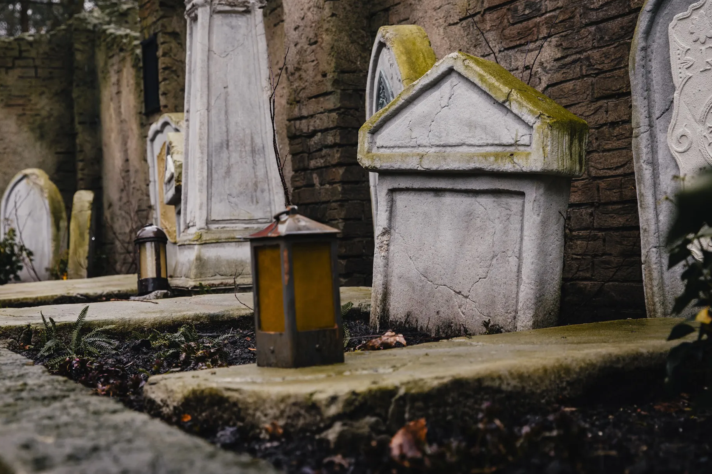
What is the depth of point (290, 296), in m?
1.959
